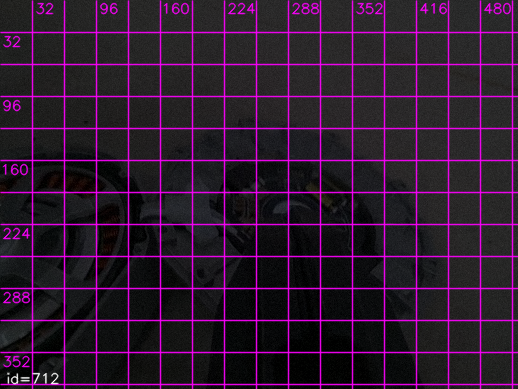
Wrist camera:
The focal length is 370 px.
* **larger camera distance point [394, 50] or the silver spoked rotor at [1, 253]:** point [394, 50]
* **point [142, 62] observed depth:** 24 centimetres
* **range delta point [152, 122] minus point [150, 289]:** 8 centimetres
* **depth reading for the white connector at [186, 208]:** 12 centimetres
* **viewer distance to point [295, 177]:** 14 centimetres
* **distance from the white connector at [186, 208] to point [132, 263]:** 2 centimetres
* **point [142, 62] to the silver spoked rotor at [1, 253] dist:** 17 centimetres
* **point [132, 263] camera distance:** 11 centimetres
